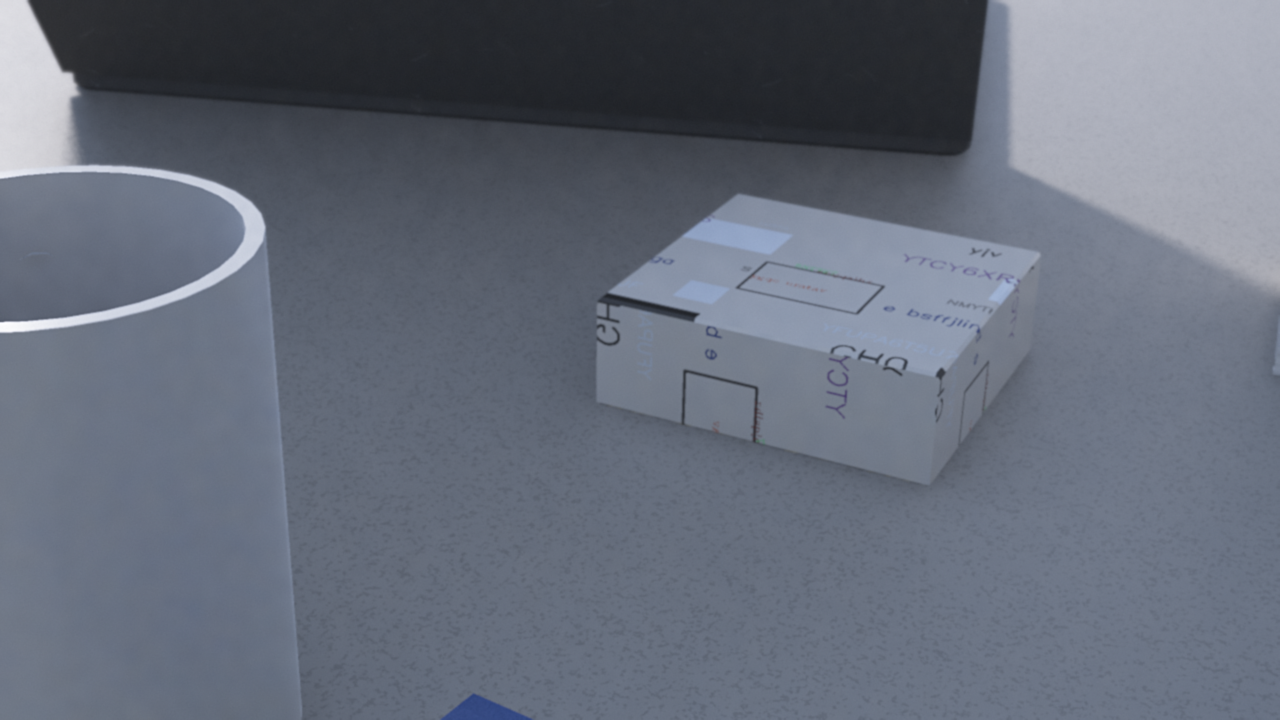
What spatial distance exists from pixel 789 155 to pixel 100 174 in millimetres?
335

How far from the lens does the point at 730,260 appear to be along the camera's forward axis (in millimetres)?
456

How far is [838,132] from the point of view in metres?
0.617

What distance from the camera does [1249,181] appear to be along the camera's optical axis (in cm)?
59.9

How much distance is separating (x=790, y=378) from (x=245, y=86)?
0.308 meters

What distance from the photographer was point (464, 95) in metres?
0.633

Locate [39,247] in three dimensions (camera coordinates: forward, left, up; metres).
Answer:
(0.317, 0.105, 0.020)

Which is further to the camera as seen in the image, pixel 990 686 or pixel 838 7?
pixel 838 7

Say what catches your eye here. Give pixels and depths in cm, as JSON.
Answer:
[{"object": "box", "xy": [820, 334], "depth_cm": 41.7}]

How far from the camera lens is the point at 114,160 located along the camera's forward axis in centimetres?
59.7

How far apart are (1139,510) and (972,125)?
0.227 meters

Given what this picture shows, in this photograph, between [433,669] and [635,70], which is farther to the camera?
[635,70]

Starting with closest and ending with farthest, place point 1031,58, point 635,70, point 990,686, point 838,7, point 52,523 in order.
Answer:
point 52,523 → point 990,686 → point 838,7 → point 635,70 → point 1031,58

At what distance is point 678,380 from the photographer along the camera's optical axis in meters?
0.432

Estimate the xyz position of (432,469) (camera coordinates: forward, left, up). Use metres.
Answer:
(0.416, 0.048, -0.025)

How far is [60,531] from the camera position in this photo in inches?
10.63

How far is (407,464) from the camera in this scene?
1.370ft

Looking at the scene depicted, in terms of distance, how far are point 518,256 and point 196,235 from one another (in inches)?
8.71
